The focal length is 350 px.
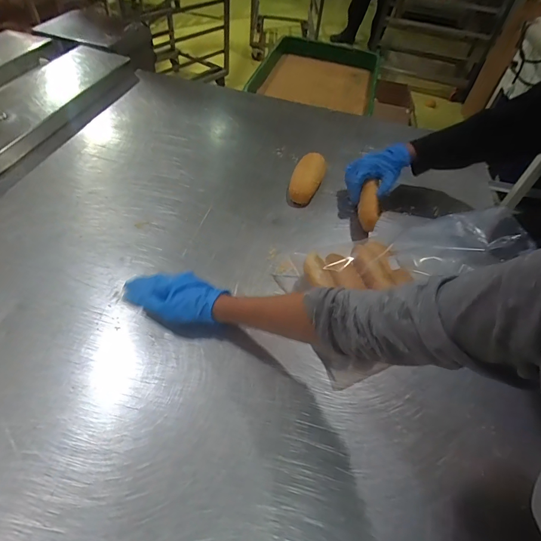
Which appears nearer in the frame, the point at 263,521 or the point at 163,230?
the point at 263,521

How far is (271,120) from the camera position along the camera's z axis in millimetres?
1059

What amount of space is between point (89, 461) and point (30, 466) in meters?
0.064

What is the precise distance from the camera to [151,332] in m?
0.527

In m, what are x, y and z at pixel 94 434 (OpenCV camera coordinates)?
(-0.218, 0.203, 0.435)

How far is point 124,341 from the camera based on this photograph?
1.689 feet

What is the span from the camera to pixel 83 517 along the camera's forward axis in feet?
1.258

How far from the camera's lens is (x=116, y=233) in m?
0.652

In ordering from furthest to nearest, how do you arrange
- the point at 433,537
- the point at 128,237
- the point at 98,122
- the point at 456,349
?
the point at 98,122
the point at 128,237
the point at 433,537
the point at 456,349

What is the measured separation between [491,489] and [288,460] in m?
0.250

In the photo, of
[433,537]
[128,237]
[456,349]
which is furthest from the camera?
[128,237]

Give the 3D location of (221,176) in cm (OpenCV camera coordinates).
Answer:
(-11.0, -21.3, 79.6)

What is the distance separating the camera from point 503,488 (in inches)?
17.09

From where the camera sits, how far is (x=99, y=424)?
44.2 centimetres

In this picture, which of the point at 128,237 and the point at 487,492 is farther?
the point at 128,237

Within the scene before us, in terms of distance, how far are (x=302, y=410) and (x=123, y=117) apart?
0.859m

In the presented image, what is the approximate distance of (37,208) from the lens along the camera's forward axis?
666 millimetres

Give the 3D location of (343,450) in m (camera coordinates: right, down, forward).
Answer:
(0.092, 0.229, 0.447)

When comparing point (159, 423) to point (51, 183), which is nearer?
point (159, 423)

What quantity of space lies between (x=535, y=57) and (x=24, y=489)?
1.744 meters

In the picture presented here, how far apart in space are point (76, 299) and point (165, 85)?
2.729 ft

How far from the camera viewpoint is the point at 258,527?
0.392 metres

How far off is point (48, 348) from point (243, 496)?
335 millimetres
